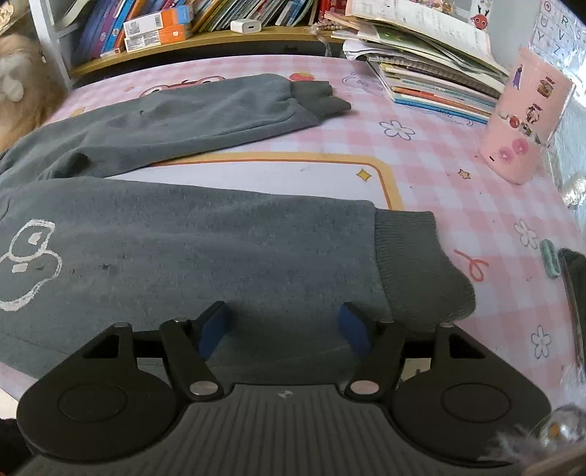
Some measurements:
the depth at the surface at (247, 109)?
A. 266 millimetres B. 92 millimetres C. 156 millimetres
A. 266 millimetres
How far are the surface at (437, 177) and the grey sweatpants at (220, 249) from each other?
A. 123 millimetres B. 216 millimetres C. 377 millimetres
B. 216 millimetres
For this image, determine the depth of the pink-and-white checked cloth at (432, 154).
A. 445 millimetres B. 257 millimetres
B. 257 millimetres
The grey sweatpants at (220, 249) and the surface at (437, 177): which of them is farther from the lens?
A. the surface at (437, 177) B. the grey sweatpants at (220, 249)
A. the surface at (437, 177)
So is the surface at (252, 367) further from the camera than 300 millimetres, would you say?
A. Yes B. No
B. No
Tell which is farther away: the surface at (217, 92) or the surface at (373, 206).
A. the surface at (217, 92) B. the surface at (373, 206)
A. the surface at (217, 92)
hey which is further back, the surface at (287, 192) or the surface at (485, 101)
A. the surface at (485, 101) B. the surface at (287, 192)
A. the surface at (485, 101)
